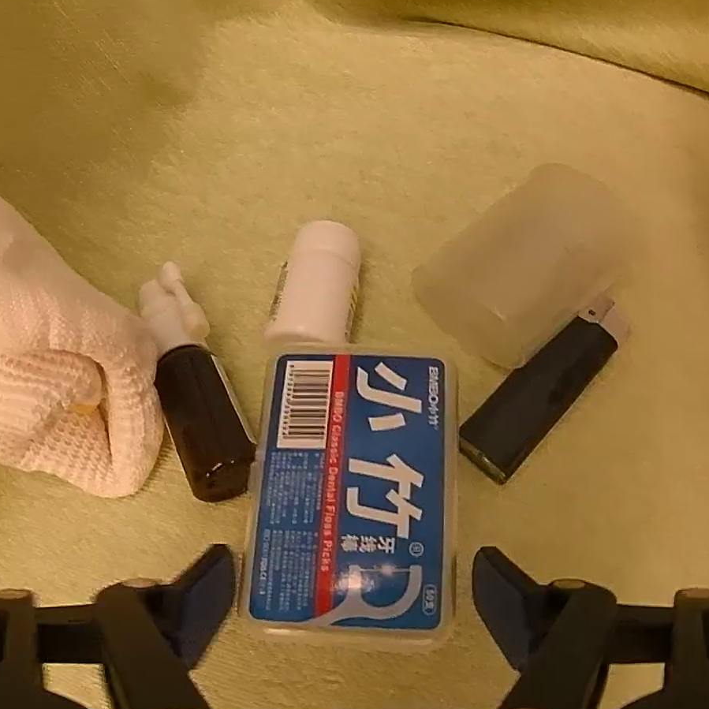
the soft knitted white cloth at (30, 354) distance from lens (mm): 110
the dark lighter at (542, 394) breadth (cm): 2
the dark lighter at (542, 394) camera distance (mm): 153
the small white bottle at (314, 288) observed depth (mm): 143
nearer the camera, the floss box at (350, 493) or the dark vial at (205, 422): floss box
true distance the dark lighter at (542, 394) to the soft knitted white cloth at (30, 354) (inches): 6
